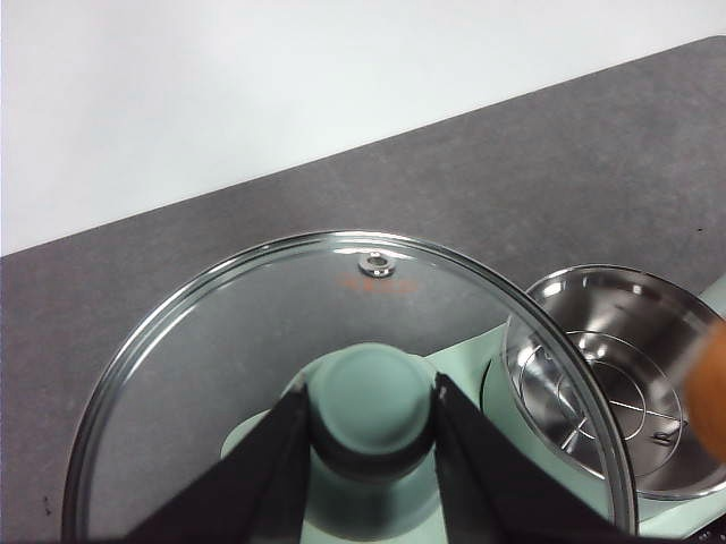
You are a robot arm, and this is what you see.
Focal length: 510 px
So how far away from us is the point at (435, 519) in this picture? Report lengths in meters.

roughly 0.13m

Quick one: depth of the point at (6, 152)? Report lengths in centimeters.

roughly 47cm

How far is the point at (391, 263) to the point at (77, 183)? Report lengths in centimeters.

roughly 46cm

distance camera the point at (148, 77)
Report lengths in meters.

roughly 0.47m

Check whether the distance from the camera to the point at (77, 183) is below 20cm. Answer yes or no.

no

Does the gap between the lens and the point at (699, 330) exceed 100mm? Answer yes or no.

yes

